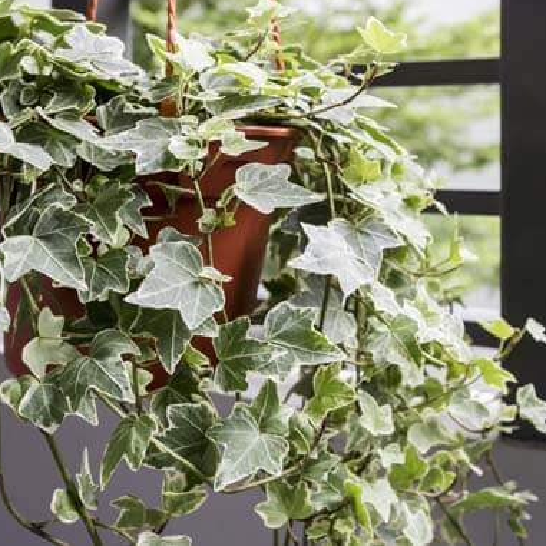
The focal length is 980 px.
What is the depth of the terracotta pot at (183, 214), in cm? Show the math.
Edge pixels: (7, 369), (299, 135)
Real size ~ 24.9 cm
Apparent size = sqrt((299 - 7)**2 + (369 - 135)**2) = 374 px
Distance from the camera = focal length * real size / apparent size = 980 * 24.9 / 374 = 65.2 cm
